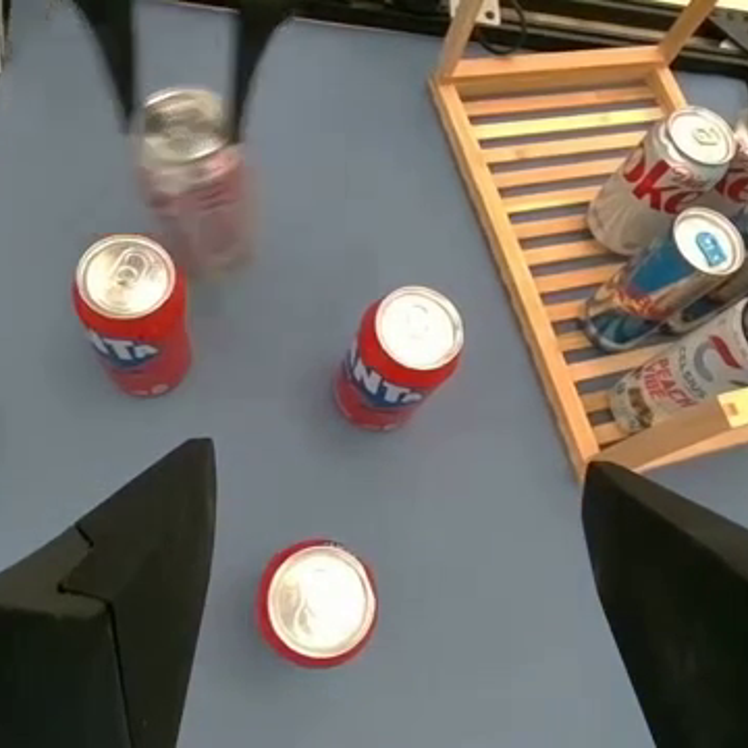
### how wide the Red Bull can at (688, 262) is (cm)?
roughly 4.6 centimetres

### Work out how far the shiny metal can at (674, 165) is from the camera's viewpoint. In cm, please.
roughly 49.2 centimetres

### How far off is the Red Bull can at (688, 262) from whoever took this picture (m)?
roughly 0.441 metres

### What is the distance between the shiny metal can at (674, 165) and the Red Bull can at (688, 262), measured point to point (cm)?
roughly 9.6 centimetres

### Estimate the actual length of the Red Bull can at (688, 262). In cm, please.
roughly 13.5 centimetres

